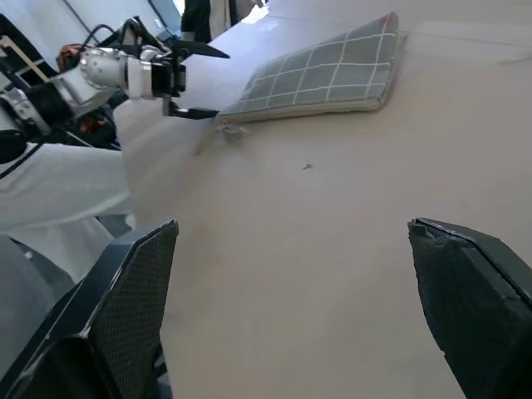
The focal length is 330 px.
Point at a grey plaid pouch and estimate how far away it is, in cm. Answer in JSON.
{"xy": [342, 74], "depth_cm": 34.9}
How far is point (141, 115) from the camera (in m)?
0.643
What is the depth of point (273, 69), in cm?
42.4
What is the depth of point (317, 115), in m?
0.353
